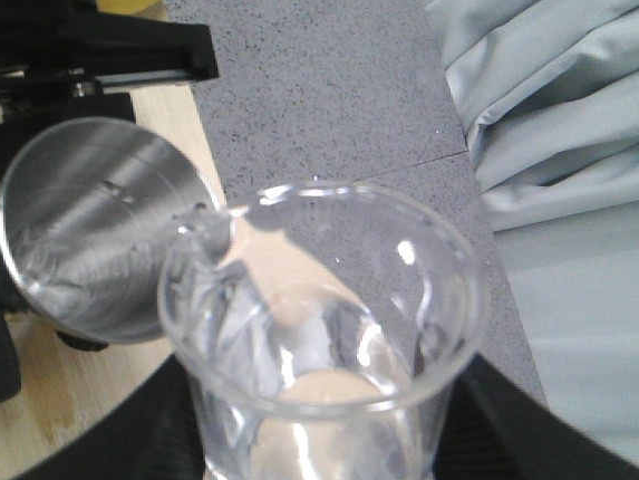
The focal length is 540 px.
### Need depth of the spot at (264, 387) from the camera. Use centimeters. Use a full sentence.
Relative to the camera, the spot at (264, 387) sits at a depth of 11.0 centimeters.

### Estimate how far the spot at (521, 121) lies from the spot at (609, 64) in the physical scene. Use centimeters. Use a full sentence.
The direct distance between the spot at (609, 64) and the spot at (521, 121) works out to 9.3 centimeters.

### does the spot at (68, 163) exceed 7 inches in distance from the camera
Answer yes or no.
no

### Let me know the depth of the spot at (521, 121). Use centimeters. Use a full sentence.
The range from the camera to the spot at (521, 121) is 50.7 centimeters.

